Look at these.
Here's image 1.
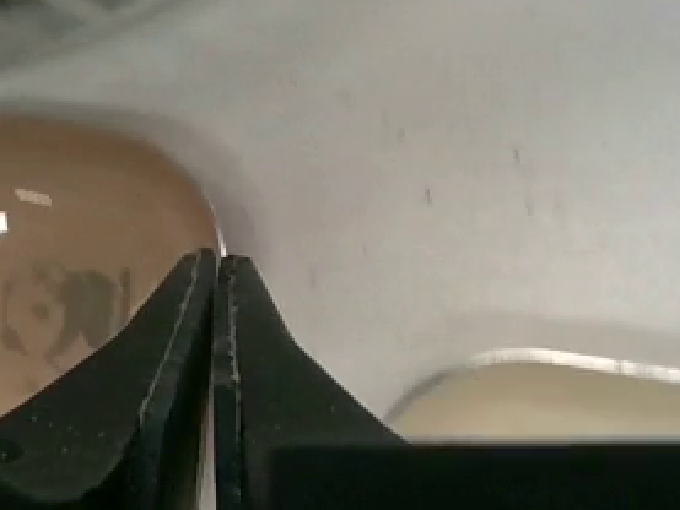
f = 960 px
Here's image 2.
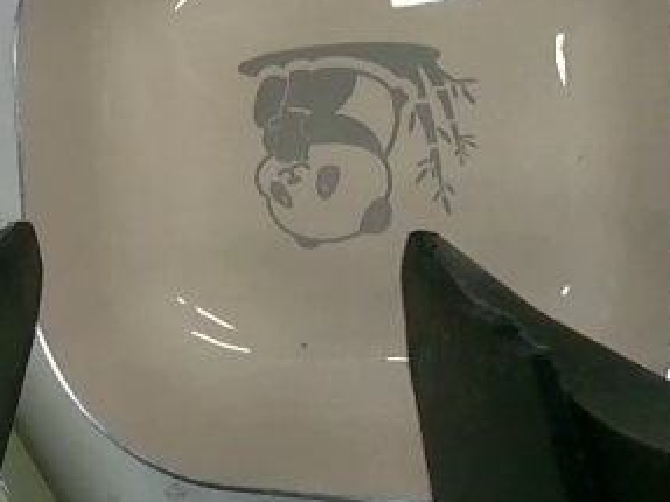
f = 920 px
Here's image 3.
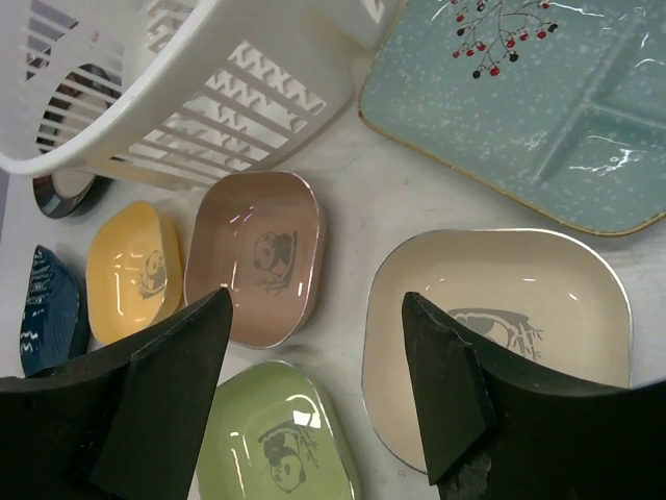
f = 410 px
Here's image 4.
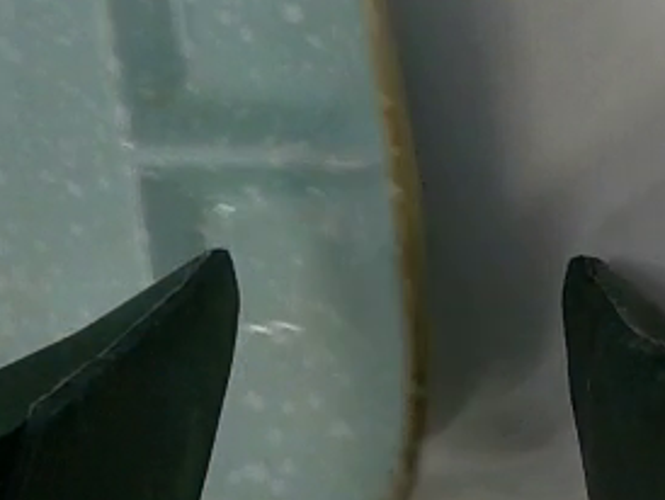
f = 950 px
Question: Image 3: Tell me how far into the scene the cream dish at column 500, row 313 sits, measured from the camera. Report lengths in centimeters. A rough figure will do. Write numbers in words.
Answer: Twenty-six centimetres.

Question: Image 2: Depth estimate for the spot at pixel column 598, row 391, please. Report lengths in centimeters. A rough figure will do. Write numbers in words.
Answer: Nine centimetres.

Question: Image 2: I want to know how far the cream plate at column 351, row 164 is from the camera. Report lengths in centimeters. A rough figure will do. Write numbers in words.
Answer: Twenty-two centimetres.

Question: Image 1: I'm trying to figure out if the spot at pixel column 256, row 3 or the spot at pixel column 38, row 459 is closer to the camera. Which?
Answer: The spot at pixel column 38, row 459.

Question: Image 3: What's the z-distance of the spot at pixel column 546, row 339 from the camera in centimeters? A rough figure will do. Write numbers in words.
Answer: Twenty-four centimetres.

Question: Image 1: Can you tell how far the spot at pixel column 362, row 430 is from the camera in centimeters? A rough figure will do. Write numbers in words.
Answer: Eight centimetres.

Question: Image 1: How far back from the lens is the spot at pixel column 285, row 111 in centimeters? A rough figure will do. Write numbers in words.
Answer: Thirty-three centimetres.

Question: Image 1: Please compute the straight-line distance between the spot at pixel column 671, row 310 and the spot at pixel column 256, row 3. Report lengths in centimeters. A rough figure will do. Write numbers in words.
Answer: Seventeen centimetres.

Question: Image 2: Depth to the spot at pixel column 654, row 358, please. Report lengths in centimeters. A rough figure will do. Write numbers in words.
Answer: Twenty centimetres.

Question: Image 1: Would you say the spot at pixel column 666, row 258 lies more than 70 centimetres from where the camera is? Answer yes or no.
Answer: No.

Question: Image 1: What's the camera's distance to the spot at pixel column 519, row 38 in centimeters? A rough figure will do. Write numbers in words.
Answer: Thirty-one centimetres.

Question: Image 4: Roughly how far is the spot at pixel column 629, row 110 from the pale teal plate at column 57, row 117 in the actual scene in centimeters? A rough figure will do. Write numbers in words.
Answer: Thirteen centimetres.

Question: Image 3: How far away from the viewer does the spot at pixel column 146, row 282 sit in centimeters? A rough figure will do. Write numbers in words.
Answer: Forty-six centimetres.

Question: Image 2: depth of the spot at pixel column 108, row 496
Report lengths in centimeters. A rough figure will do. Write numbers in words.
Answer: Twenty-six centimetres.

